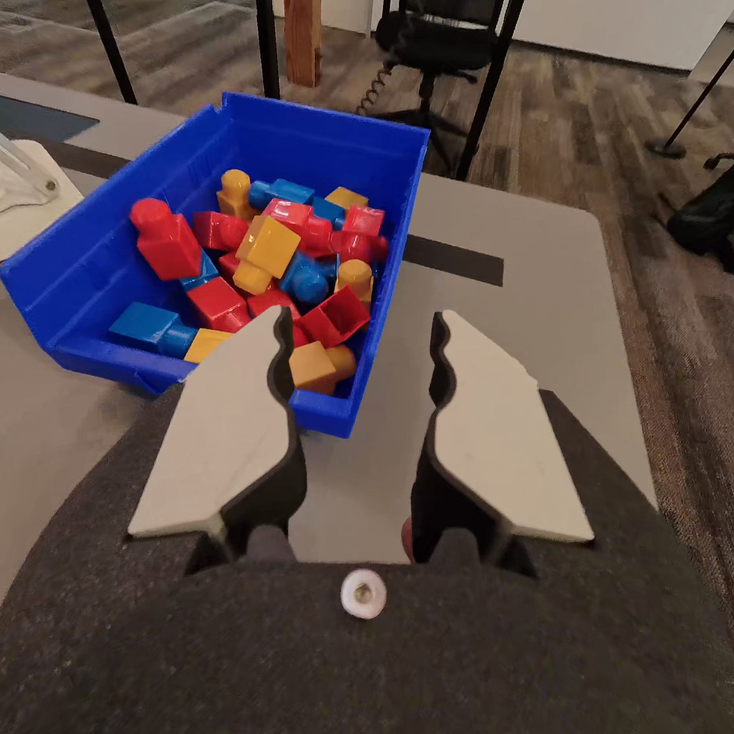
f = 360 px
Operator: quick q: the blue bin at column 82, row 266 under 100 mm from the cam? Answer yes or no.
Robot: no
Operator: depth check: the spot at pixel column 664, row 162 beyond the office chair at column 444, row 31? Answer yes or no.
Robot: yes
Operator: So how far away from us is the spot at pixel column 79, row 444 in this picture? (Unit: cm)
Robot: 24.8 cm
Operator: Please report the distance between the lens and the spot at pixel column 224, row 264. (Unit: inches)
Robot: 12.2 in
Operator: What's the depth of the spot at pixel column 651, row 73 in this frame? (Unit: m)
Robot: 3.216 m
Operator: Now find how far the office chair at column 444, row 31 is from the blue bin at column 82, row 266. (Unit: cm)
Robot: 186.3 cm
